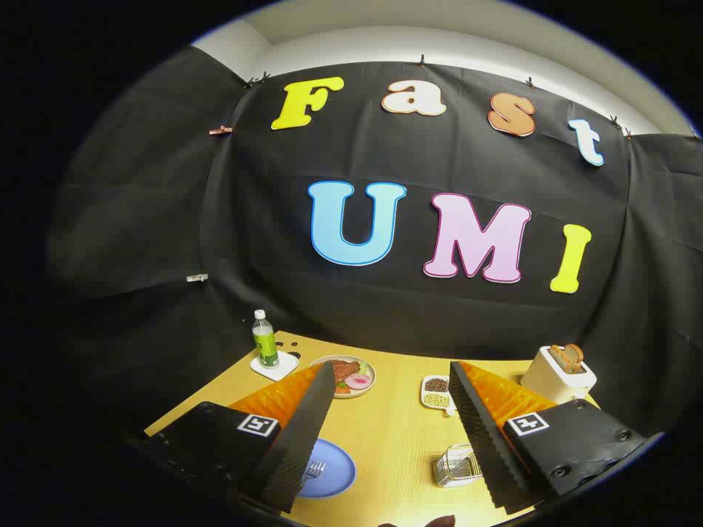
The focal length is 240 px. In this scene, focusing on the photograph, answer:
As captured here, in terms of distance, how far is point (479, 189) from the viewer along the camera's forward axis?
693 millimetres

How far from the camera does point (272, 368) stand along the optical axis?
0.649m

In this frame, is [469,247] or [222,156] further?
[222,156]

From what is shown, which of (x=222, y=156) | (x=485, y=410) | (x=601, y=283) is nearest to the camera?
(x=485, y=410)

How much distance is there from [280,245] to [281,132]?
0.539 metres

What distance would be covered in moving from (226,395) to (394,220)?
31.81 inches

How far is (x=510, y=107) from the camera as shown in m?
0.604

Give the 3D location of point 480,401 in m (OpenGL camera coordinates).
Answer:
(0.057, -0.075, -0.083)

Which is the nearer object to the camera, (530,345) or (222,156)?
(530,345)

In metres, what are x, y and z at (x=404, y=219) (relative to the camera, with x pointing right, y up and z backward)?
(0.171, 0.166, -0.766)

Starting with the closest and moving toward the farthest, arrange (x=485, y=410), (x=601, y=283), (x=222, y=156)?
(x=485, y=410)
(x=601, y=283)
(x=222, y=156)

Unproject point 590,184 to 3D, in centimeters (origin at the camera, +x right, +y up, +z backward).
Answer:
(95.0, 41.0, -55.6)

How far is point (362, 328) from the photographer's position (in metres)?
0.857

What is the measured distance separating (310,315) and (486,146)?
0.977 metres

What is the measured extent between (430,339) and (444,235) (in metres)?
0.434

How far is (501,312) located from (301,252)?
77.4 centimetres

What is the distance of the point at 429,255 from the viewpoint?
2.503 ft

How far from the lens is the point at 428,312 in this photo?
2.594 feet

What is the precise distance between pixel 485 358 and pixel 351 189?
88.5 centimetres

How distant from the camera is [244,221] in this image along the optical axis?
0.911 metres

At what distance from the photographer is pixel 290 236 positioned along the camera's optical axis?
2.846 ft

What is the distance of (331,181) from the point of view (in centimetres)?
80.4

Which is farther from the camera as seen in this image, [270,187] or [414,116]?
[270,187]
